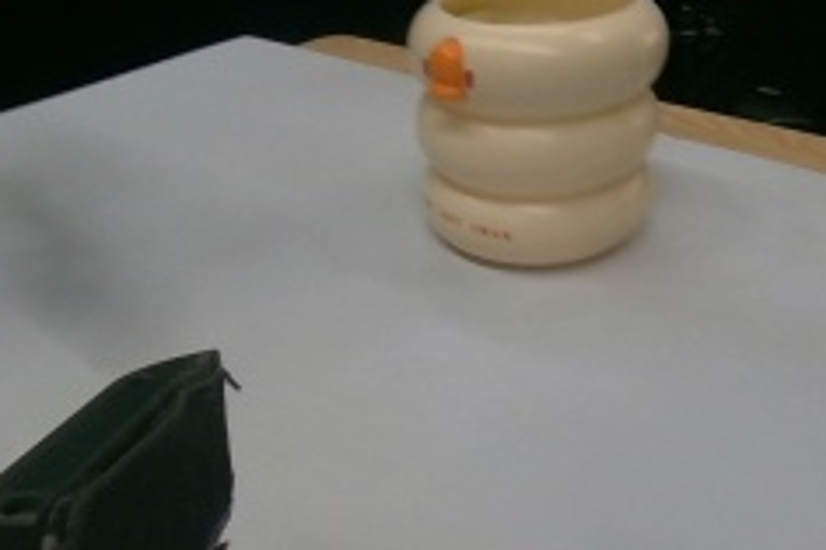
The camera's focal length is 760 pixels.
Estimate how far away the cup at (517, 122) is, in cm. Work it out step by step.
True size ≈ 9.6 cm
Endpoints: (418, 122), (656, 122)
Size in the image = 656 - 418 = 238 px
Distance from the camera = focal length * true size / size in the image = 760 * 9.6 / 238 = 30.7 cm
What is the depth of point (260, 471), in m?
0.240
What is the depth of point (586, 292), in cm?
31.1
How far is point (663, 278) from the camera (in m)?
0.316
